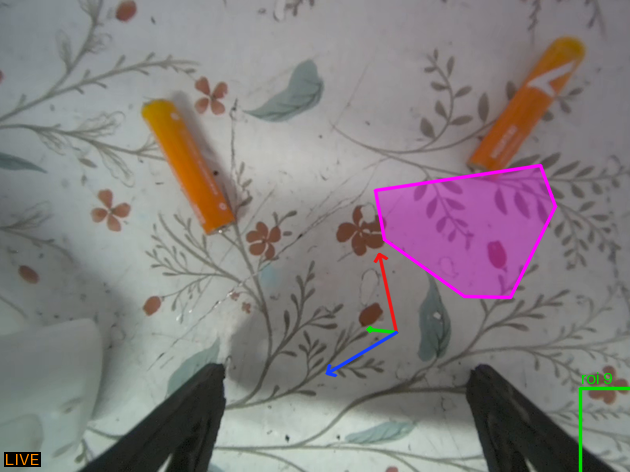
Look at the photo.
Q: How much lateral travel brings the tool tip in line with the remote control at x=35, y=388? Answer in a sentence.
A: The sideways correction needed to align the end effector with the remote control at x=35, y=388 is 9.3 centimetres to the left.
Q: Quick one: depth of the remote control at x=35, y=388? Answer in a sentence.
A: Along the camera's viewing axis, the remote control at x=35, y=388 is 7.9 centimetres out.
